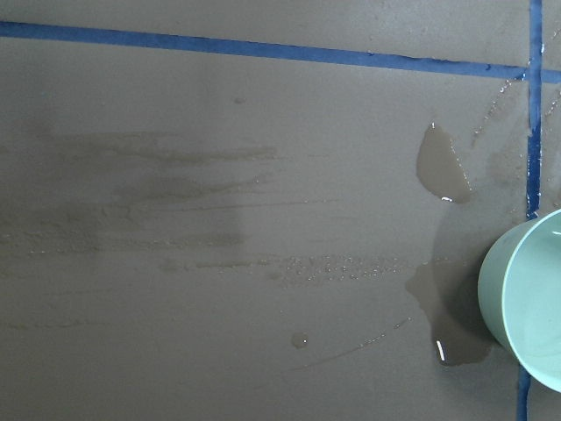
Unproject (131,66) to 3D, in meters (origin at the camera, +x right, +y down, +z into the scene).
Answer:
(-0.099, -0.097, 0.270)

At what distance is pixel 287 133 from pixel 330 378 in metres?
0.17

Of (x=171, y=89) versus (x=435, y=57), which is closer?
(x=171, y=89)

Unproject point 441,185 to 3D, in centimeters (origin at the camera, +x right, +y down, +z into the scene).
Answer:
(11.5, -2.0, 29.3)

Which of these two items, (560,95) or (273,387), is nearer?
(273,387)

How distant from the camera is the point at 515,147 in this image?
300 millimetres

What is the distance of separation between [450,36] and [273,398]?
0.936 ft

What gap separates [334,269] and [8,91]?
244mm

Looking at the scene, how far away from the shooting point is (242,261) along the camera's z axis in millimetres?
277

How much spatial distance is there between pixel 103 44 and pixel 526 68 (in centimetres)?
30.1

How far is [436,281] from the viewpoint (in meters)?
0.29

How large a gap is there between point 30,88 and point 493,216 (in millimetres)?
330

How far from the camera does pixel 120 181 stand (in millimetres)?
269

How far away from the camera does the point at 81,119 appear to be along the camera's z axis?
26.6 cm

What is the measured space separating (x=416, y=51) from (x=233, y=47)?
0.13 meters

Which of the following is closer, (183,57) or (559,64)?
(183,57)

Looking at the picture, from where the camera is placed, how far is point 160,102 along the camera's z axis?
0.27 metres

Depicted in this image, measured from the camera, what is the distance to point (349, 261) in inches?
11.21

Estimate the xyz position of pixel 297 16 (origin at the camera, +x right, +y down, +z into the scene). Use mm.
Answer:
(12, -137, 283)

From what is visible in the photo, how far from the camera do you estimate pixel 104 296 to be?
0.27 meters

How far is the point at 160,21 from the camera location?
0.896ft
